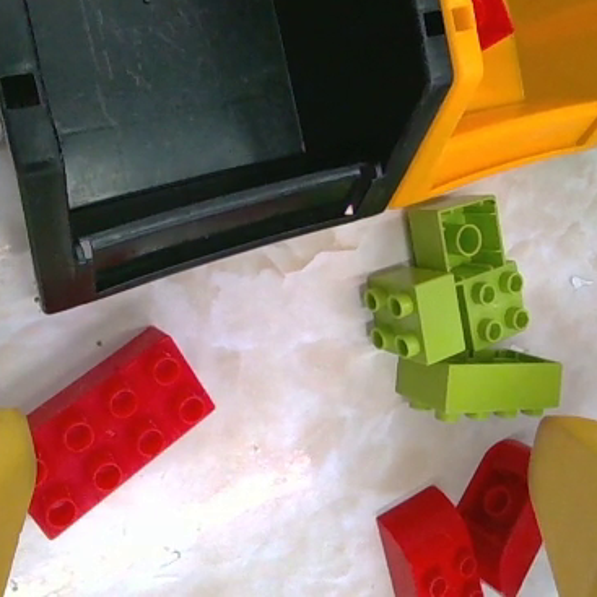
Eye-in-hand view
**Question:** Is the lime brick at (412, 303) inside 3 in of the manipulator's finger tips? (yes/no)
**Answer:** No.

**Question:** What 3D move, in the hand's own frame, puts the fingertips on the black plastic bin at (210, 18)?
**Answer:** 1.0 in to the left, 1.3 in up and 6.7 in forward.

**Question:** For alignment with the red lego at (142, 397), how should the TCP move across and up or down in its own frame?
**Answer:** 1.8 in to the left and 2.8 in down.

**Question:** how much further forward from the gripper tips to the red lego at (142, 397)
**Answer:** About 3.5 in.

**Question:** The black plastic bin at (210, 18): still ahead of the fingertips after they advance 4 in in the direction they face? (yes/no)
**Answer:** Yes.

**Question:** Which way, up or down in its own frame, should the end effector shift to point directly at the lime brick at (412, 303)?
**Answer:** Down.

